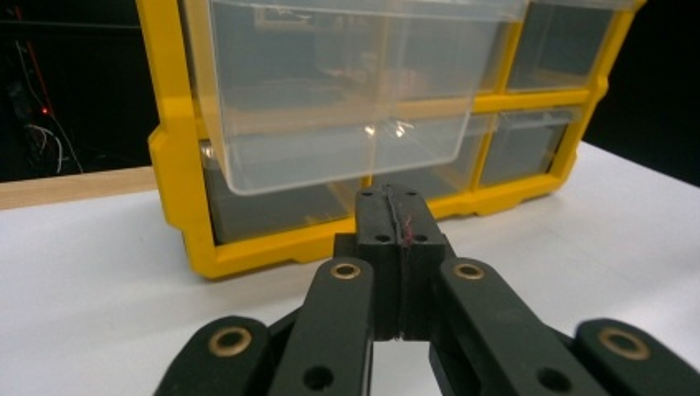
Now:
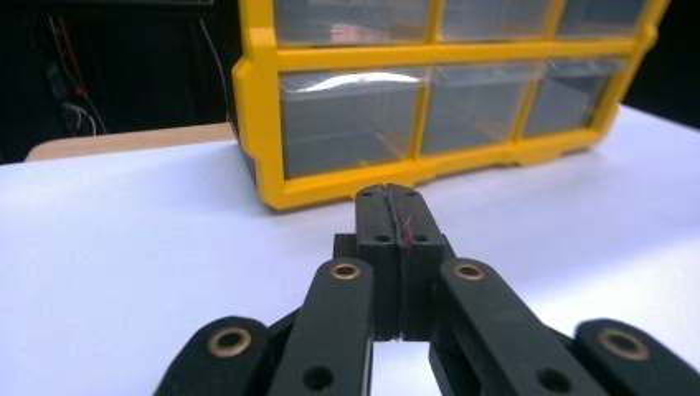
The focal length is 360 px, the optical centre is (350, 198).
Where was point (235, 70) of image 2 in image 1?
[150, 140]
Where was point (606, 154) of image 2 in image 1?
[568, 198]
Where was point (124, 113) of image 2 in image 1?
[94, 133]
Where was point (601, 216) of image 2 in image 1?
[557, 275]
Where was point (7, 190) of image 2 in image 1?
out of view
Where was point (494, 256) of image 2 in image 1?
hidden
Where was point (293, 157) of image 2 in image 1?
[224, 223]
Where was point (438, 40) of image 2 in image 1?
[383, 99]
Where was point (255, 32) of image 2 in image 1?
[168, 102]
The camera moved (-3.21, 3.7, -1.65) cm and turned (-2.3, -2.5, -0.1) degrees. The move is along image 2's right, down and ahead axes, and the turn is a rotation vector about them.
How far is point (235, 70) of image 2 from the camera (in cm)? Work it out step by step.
In image 1: (150, 140)
Lens distortion: small
Without the rotation = (150, 140) rotated by (2.3, 2.5, 0.1) degrees = (169, 126)
Disparity in x = 169 - 235 = -66 px
Pixels from centre = 169 - 350 = -181 px
Depth = (focal length × move right - pixels from centre × move ahead) / disparity = (360 × (-3.21) - (-181) × (-1.65)) / (-66) = (-1155.6 - 298.65) / (-66) = -1454.25 / (-66) = 22.0 cm
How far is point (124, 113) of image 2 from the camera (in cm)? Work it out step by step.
In image 1: (94, 133)
Lens distortion: small
Without the rotation = (94, 133) rotated by (2.3, 2.5, 0.1) degrees = (115, 120)
Disparity in x = 115 - 124 = -9 px, too small to triangulate
Depth by eye ≈ 160.6 cm
